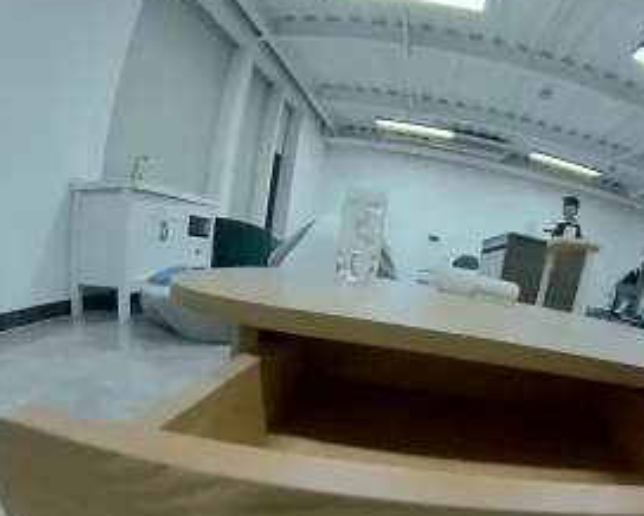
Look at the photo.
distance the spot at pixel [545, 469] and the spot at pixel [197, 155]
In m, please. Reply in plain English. Straight line: 4.21 m.
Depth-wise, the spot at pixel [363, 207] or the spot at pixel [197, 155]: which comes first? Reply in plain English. It looks like the spot at pixel [363, 207] is nearer.
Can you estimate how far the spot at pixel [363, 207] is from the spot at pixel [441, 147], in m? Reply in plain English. My estimate is 6.00 m.
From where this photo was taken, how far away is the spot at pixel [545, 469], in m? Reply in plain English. 0.20 m, roughly.
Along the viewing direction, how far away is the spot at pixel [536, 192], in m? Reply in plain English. About 5.51 m from the camera.
